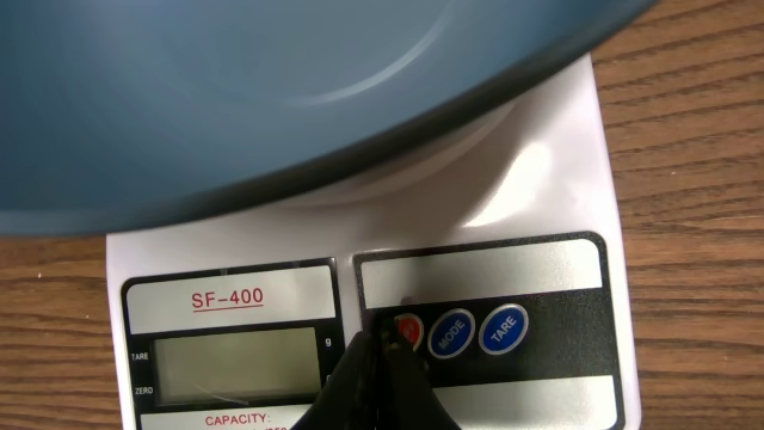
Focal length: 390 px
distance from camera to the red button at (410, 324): 10.9cm
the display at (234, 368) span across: 2.0cm
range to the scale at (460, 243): 10.8cm
